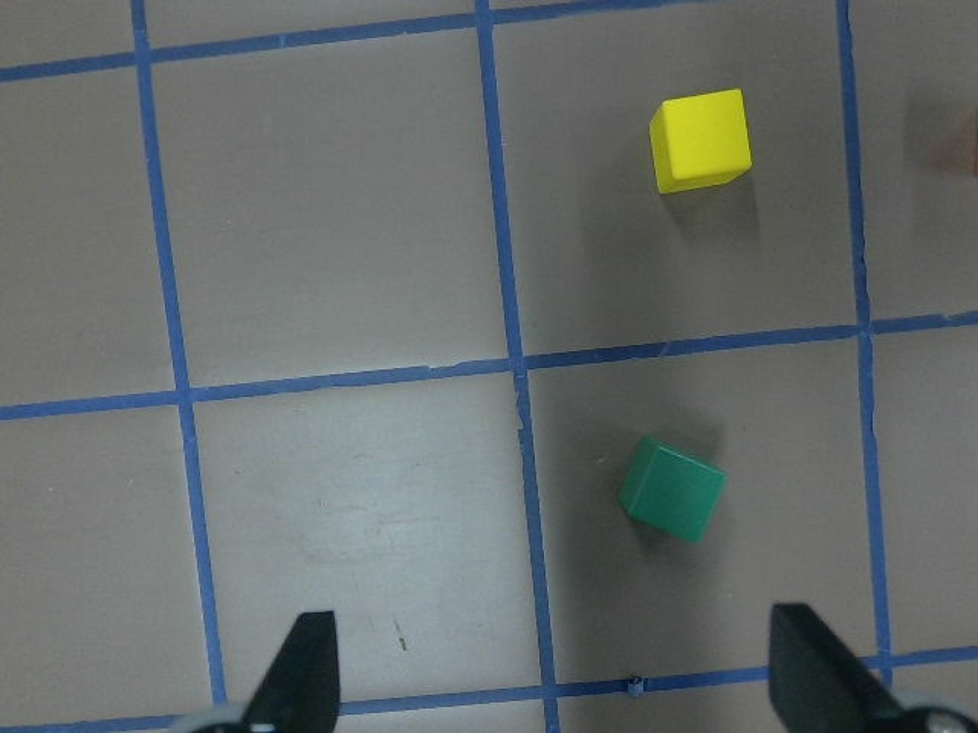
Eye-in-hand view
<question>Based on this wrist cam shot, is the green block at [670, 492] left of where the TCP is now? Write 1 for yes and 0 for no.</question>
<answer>0</answer>
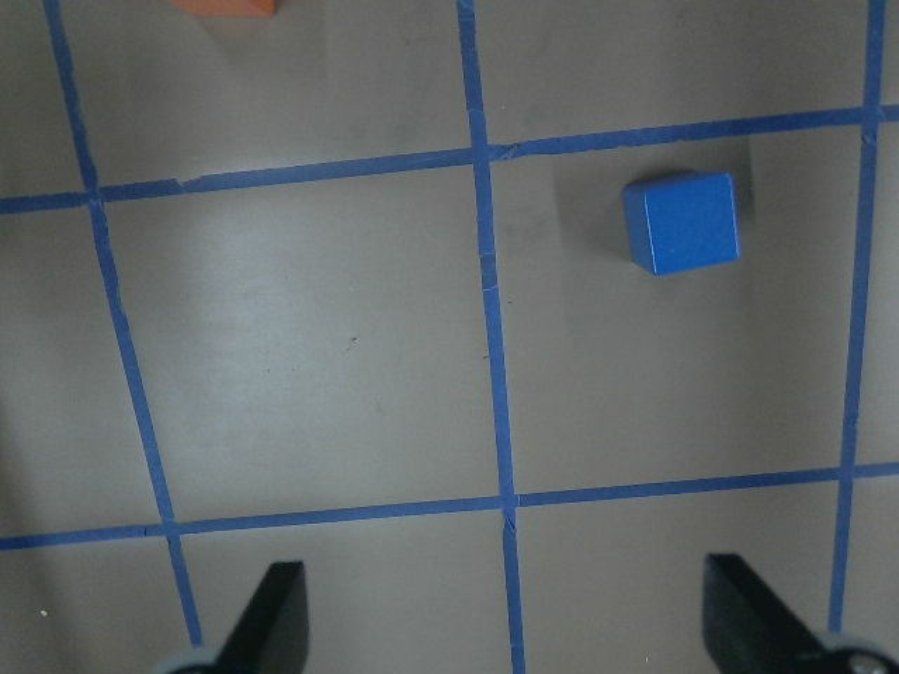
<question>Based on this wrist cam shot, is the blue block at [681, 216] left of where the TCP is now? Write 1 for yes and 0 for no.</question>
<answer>0</answer>
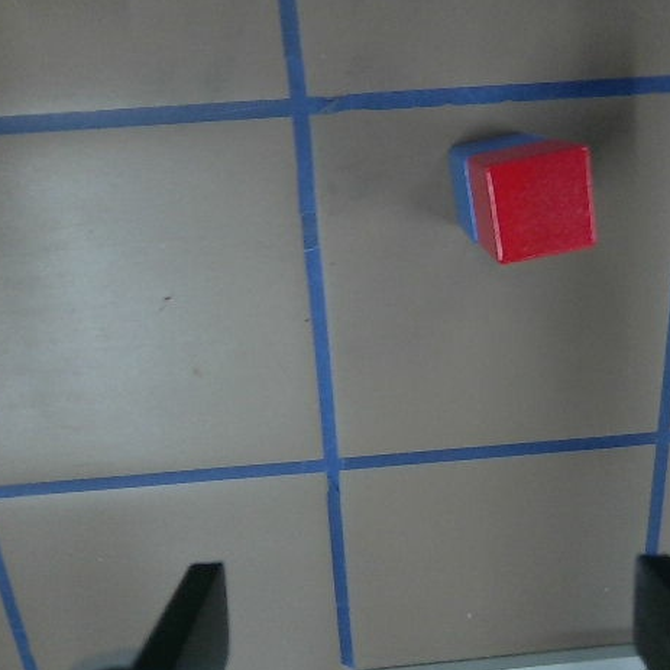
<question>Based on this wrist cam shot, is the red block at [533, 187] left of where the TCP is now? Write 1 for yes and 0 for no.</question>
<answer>0</answer>
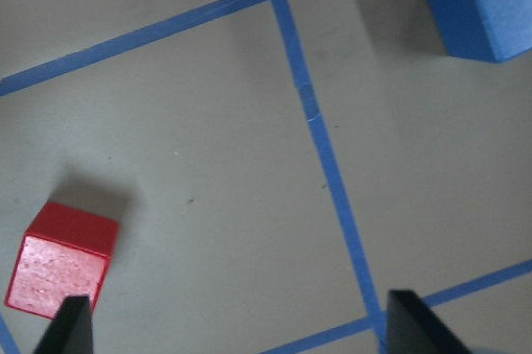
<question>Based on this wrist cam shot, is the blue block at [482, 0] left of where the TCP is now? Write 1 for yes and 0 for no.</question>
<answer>0</answer>
